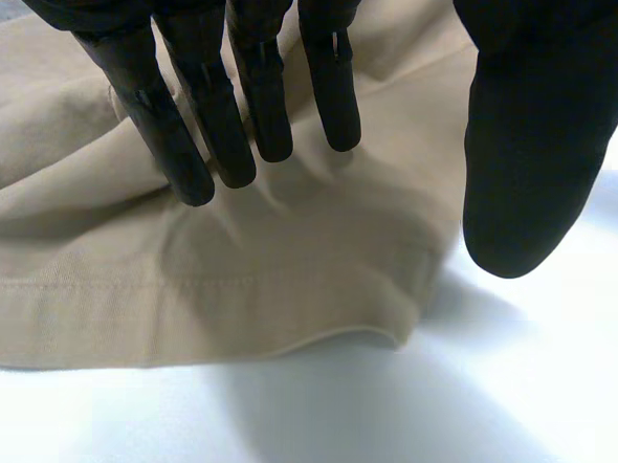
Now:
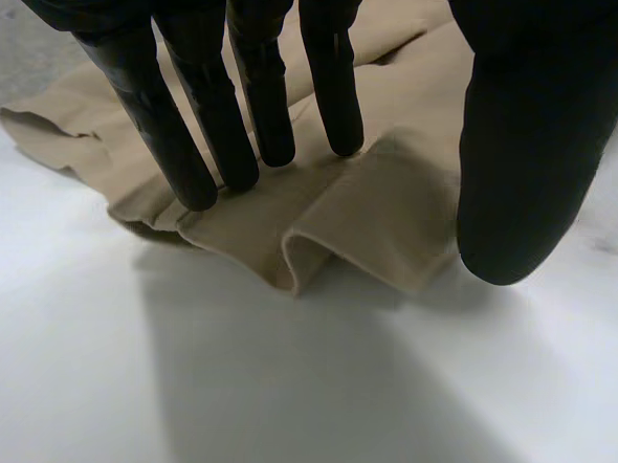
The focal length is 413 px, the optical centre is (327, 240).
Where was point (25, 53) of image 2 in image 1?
out of view
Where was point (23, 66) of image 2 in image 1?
out of view
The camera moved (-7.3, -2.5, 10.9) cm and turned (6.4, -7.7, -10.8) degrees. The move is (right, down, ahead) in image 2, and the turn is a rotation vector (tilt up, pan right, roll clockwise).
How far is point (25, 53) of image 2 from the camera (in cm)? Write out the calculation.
In image 1: out of view, so can't triangulate
Depth by eye ≈ 55.4 cm
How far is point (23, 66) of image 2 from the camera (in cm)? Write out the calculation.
In image 1: out of view, so can't triangulate
Depth by eye ≈ 55.9 cm
